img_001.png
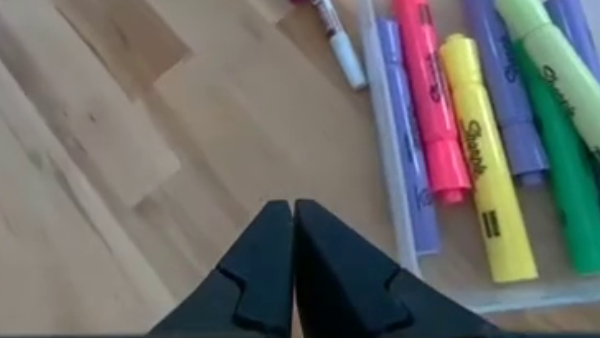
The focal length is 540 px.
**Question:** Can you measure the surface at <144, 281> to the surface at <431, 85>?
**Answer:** 16.8 cm

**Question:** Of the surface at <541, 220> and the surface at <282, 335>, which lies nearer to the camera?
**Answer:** the surface at <282, 335>

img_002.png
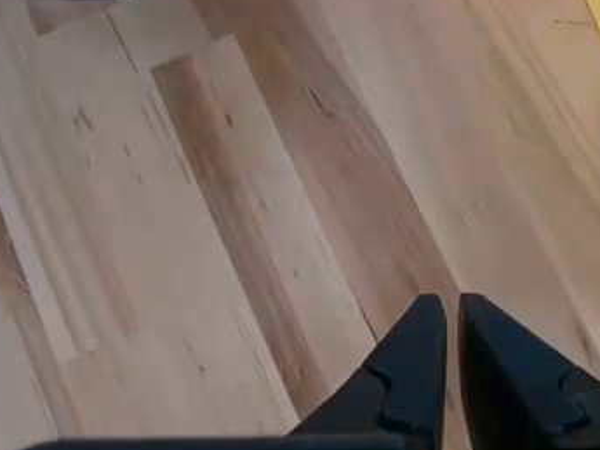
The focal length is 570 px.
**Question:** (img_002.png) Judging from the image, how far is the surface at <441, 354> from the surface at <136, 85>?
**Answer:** 24.7 cm

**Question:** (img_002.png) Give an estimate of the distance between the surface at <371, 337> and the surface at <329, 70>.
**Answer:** 12.8 cm

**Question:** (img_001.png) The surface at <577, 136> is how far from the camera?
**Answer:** 25.4 cm

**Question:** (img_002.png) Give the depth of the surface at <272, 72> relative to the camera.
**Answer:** 27.7 cm

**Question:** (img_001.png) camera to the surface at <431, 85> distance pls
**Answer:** 26.4 cm

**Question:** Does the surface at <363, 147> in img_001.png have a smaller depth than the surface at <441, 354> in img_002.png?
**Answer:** no

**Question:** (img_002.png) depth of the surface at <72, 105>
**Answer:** 29.2 cm

